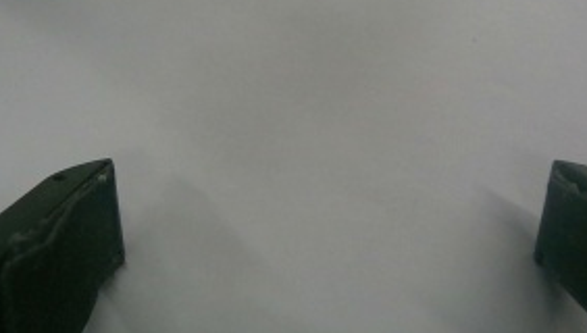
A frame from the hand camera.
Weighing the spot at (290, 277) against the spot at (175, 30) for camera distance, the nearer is the spot at (290, 277).
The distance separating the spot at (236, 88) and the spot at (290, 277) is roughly 50 mm.
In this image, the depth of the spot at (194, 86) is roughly 117 mm.
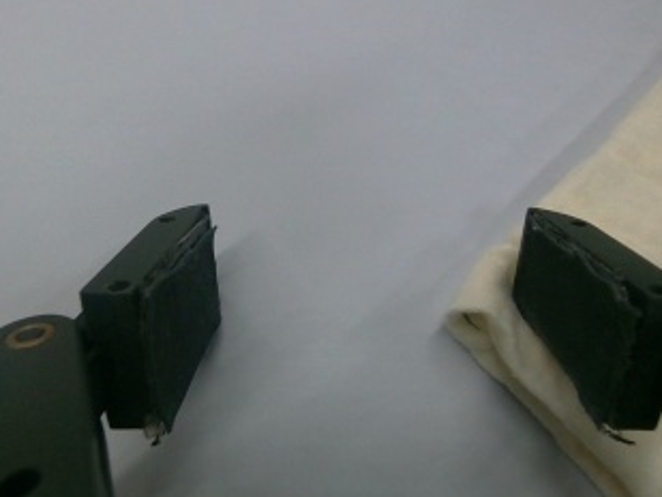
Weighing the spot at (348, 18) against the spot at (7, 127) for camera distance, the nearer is the spot at (7, 127).
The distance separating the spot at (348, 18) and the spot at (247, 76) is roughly 41 mm.
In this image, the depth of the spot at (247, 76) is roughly 135 mm.
